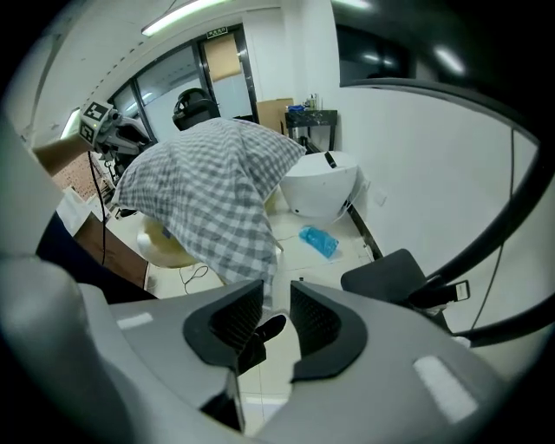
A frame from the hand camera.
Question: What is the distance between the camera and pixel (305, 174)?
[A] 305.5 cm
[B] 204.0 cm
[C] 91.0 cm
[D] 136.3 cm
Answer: C

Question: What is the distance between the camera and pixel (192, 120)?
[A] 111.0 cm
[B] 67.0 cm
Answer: B

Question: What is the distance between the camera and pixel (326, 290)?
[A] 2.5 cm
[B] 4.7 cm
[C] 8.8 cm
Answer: C

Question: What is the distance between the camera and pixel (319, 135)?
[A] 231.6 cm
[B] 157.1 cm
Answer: B

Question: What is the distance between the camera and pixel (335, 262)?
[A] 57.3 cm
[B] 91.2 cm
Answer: B

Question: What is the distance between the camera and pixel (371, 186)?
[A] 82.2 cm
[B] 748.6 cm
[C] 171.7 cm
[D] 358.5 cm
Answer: A

